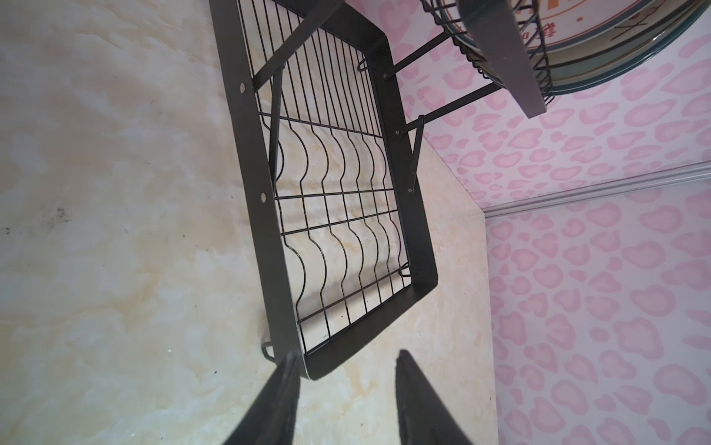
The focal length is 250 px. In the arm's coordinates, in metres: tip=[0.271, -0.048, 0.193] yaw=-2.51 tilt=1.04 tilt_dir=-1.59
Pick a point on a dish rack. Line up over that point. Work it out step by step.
Dish rack: pixel (327, 155)
Going straight down, the gripper lands at: (195, 327)
Error right in the picture ≈ 0.129 m
Error up in the picture ≈ 0.205 m
Picture right, in the arm's axes = (cos(yaw), sin(yaw)) = (cos(-2.51), sin(-2.51)) = (-0.807, -0.590)
Picture up, in the arm's axes = (-sin(yaw), cos(yaw)) = (0.590, -0.807)
Move = error right · picture right + error up · picture up = 0.129 · (-0.807, -0.590) + 0.205 · (0.590, -0.807) = (0.017, -0.242) m
Goal = tip + move = (0.271, -0.048) + (0.017, -0.242) = (0.288, -0.290) m
Distance to move = √(0.017² + (-0.242)²) = 0.243 m
Lined up before moving (within 0.02 m)? 0.243 ≥ 0.02, so no
